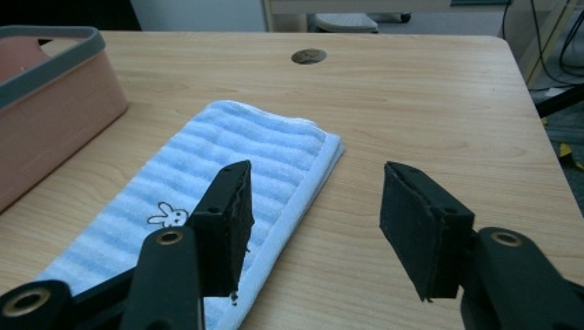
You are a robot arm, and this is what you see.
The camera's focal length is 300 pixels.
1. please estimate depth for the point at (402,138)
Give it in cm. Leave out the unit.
27.0
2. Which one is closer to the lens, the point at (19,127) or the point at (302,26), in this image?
point at (19,127)
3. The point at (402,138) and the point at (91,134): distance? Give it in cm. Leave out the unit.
31.9
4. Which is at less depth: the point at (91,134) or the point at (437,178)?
point at (437,178)
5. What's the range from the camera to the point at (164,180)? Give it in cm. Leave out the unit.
23.5
